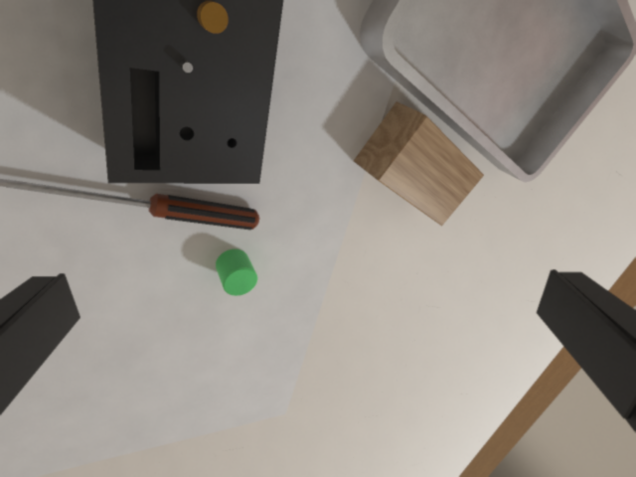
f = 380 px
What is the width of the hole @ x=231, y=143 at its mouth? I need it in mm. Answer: Approx. 6 millimetres.
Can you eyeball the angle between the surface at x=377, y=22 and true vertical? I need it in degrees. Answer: Approx. 0 deg.
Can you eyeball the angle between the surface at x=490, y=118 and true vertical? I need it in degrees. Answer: Approx. 90 deg.
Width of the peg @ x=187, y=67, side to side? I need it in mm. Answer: Approx. 4 millimetres.
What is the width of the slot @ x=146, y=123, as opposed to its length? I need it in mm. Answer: Approx. 12 millimetres.
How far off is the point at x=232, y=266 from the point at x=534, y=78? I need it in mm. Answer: Approx. 312 millimetres.
